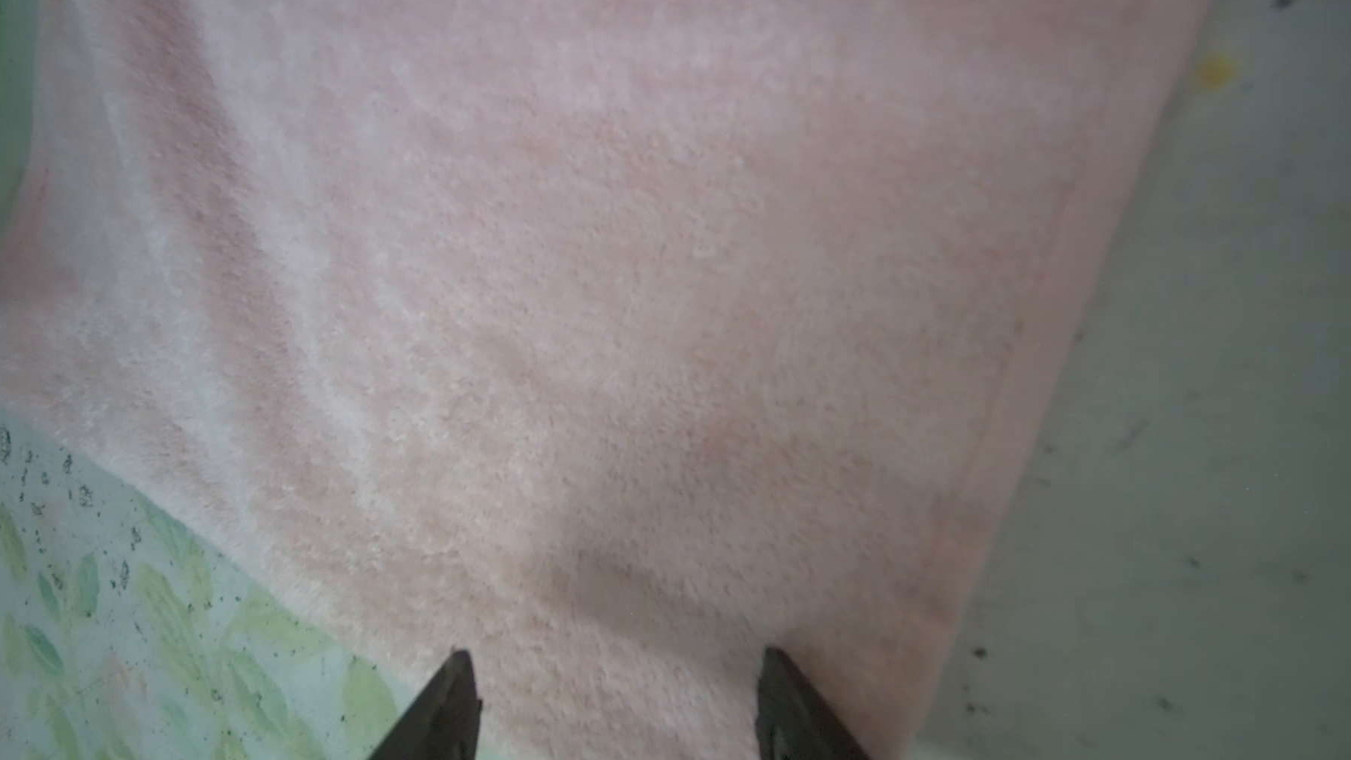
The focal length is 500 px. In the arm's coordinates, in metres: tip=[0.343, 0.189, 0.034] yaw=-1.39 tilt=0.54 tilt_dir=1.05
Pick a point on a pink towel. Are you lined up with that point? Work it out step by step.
Pink towel: at (548, 259)
Going straight down, the gripper lands at: (646, 624)
Error right in the picture: about -0.021 m
Error up in the picture: about 0.074 m
Picture right, in the arm's axes = (cos(yaw), sin(yaw)) = (cos(-1.39), sin(-1.39)) = (0.180, -0.984)
Picture up, in the arm's axes = (-sin(yaw), cos(yaw)) = (0.984, 0.180)
Move = error right * picture right + error up * picture up = -0.021 * (0.180, -0.984) + 0.074 * (0.984, 0.180) = (0.069, 0.034) m
New position = tip + move = (0.343, 0.189) + (0.069, 0.034) = (0.412, 0.223) m
Length of the move = sqrt(0.069^2 + 0.034^2) = 0.077 m
Lined up (within 0.02 m)? 0.077 >= 0.02, so no
